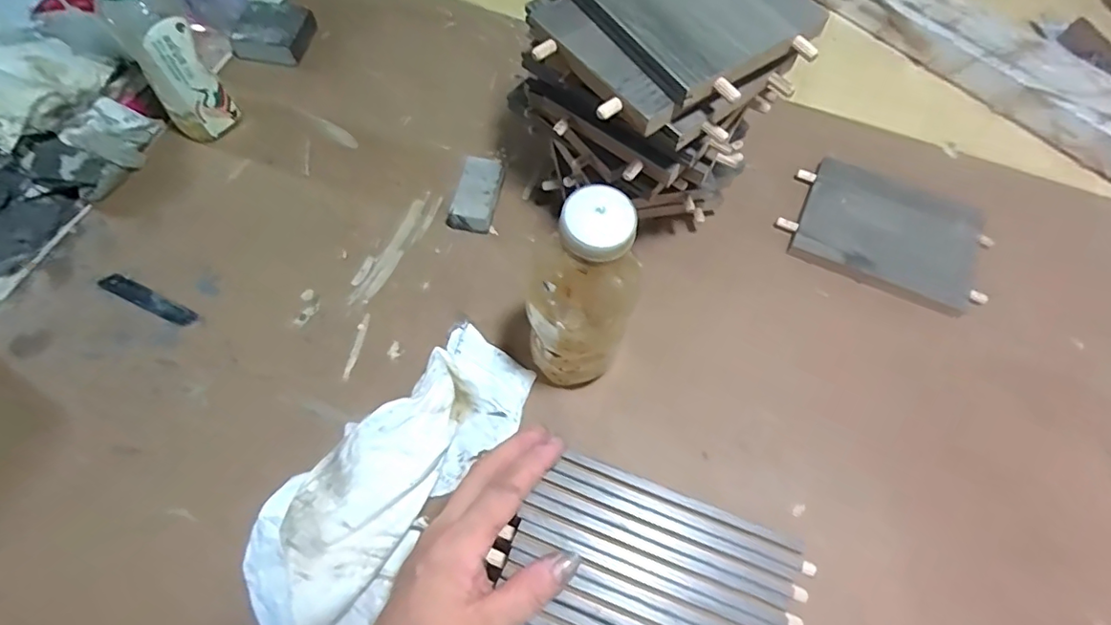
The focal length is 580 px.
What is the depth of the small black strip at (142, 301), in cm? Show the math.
Opposite edges: (104, 277), (194, 322)
Real size ≈ 8.8 cm
Size in pixels = √((194 - 104)² + (322 - 277)²) = 101 px
Distance = focal length · real size / size in pixels = 580 · 8.8 / 101 = 50.5 cm
